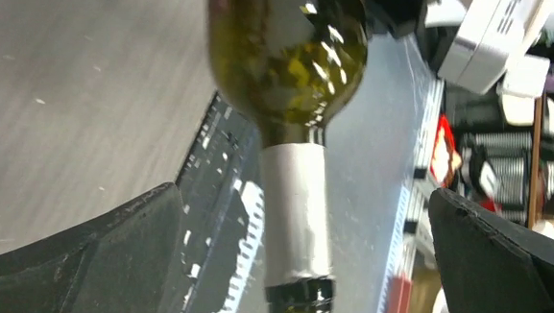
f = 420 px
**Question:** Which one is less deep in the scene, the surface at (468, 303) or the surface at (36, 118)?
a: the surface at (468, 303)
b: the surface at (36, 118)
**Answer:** a

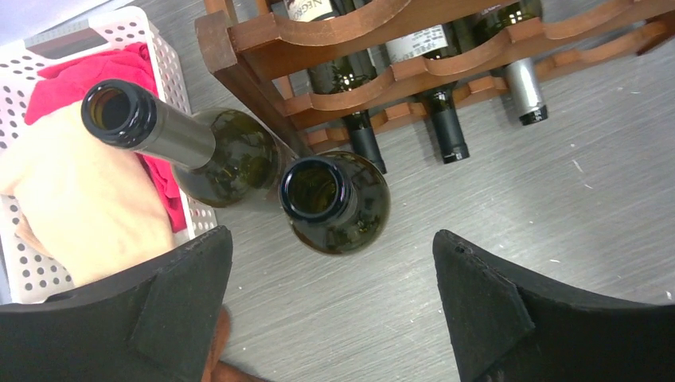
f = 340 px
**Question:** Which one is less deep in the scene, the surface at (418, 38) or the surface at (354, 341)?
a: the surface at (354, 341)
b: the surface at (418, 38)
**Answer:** b

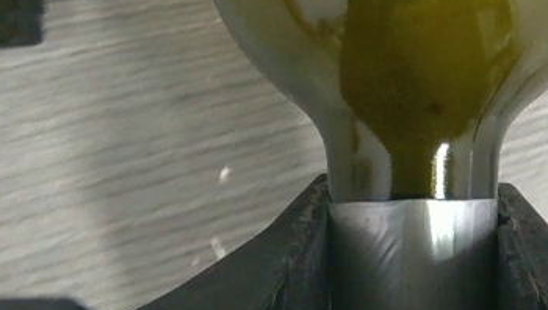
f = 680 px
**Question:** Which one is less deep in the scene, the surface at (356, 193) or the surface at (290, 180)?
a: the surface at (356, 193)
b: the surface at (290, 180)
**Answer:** a

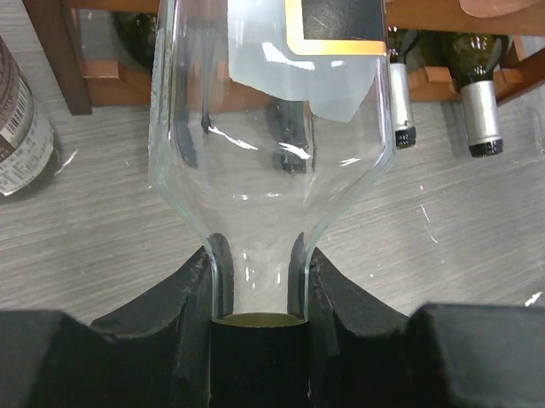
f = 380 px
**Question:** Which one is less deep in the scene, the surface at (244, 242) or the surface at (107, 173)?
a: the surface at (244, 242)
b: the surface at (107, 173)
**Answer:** a

